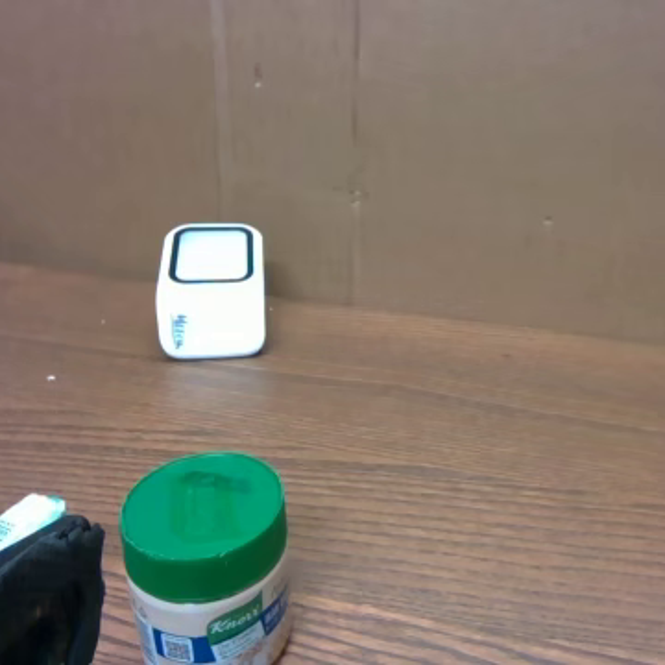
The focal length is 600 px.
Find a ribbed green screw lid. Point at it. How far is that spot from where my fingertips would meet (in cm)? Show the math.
Where the fingertips would meet: at (414, 550), depth: about 9.5 cm
Ribbed green screw lid: at (205, 505), depth: about 24.7 cm
Ahead = object depth - fingertip depth = 24.7 - 9.5 = 15.2 cm
Right of the fingertips: about -8.6 cm
Down from the fingertips: about 3.8 cm
Distance = sqrt(ahead^2 + right^2 + down^2) = sqrt(15.2^2 + (-8.6)^2 + 3.8^2) = 17.9 cm
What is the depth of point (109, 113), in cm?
62.7
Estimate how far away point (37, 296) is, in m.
0.630
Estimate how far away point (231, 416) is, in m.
0.453
